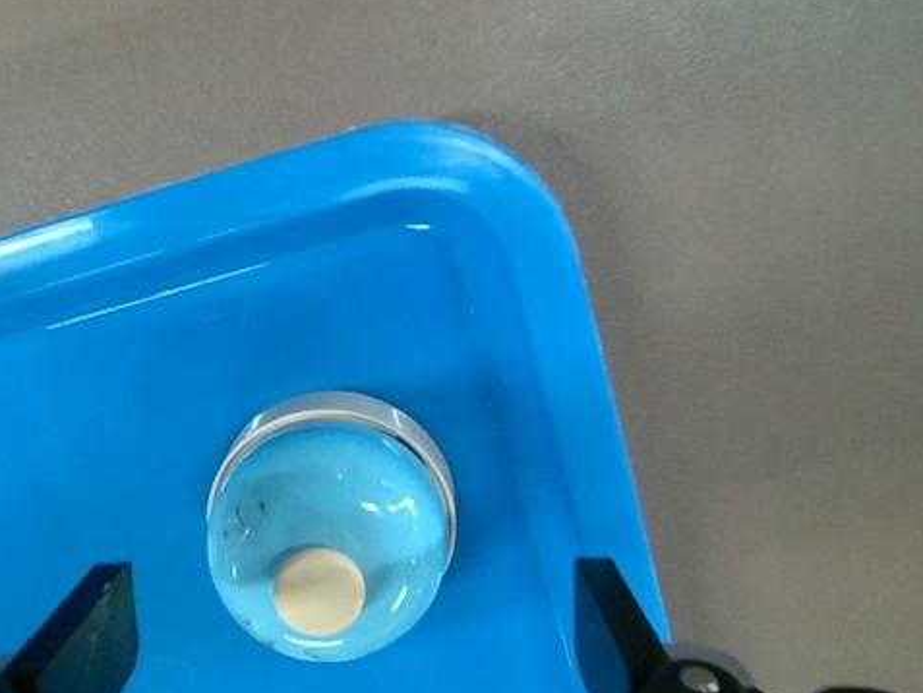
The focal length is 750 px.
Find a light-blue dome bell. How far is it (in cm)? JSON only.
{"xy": [329, 527], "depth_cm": 16.4}
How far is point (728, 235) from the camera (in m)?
0.189
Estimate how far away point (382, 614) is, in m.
0.168
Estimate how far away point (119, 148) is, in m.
0.188
